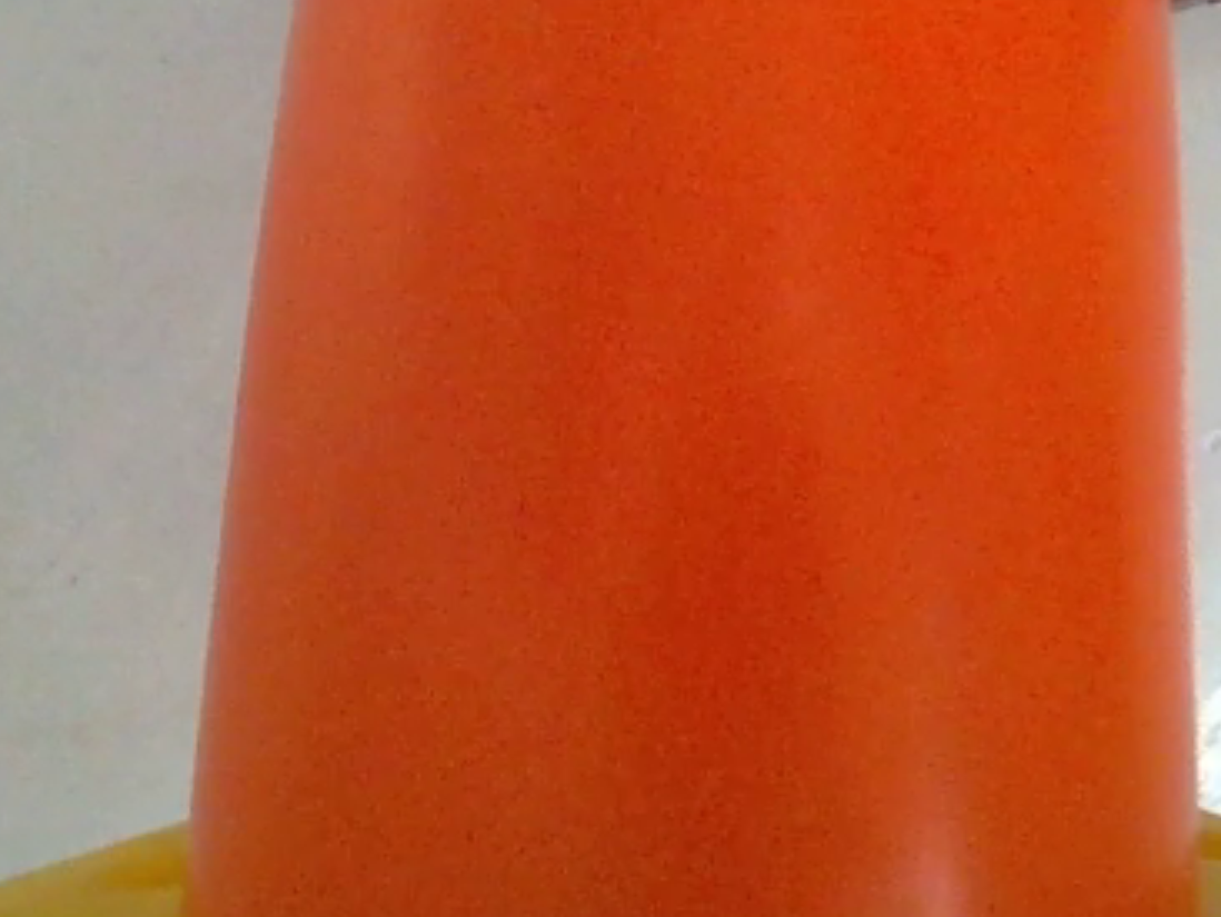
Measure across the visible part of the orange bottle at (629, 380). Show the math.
Actual size ~ 4.8 cm
Endpoints: (241, 380), (1179, 380)
Apparent size = 1179 - 241 = 938 px
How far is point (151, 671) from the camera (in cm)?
14.8
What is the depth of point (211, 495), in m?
0.147
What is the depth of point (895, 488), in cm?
5.5
